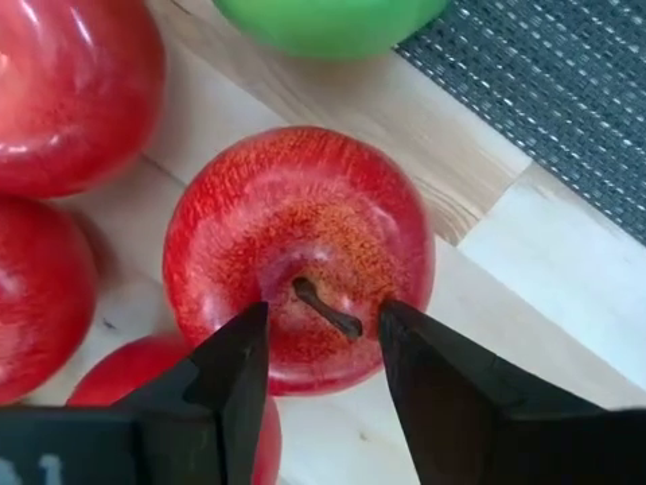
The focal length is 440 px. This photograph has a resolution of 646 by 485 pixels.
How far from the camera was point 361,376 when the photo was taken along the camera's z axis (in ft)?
0.384

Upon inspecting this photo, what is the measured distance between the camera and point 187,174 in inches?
6.94

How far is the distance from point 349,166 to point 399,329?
0.041 m

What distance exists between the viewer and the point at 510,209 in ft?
0.569

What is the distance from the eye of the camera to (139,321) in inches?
7.73

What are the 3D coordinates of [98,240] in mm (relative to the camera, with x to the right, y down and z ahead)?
(-100, -1, 186)

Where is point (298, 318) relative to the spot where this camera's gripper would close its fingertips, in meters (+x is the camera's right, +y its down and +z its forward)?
(-0.008, 0.000, 0.001)

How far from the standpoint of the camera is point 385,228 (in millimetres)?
109

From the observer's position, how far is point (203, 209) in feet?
0.356

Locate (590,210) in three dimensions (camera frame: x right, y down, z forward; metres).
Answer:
(0.100, -0.012, 0.172)

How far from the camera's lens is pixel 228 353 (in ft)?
0.244

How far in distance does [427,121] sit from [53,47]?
0.123m

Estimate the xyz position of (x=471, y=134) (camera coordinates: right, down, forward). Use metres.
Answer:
(0.054, -0.040, 0.166)

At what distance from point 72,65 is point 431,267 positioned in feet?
0.352

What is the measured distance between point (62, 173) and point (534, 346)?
18.7 cm

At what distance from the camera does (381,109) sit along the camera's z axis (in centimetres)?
16.6

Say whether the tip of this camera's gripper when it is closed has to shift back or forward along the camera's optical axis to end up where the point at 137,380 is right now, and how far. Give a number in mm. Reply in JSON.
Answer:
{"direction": "forward", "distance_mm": 32}

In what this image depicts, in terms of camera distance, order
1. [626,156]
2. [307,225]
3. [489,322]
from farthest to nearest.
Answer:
[489,322]
[626,156]
[307,225]

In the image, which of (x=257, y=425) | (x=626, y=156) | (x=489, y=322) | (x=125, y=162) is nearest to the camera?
(x=257, y=425)

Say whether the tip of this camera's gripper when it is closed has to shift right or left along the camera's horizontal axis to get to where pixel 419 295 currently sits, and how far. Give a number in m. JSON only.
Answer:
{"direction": "right", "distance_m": 0.024}

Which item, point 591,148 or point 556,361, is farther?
point 556,361

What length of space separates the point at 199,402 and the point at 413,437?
0.048 meters

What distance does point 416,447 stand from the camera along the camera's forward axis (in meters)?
0.087

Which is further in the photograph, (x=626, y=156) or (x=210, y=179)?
(x=626, y=156)

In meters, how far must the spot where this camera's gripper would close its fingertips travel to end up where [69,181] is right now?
0.086

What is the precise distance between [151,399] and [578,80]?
0.558 ft

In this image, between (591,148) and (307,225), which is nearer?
(307,225)
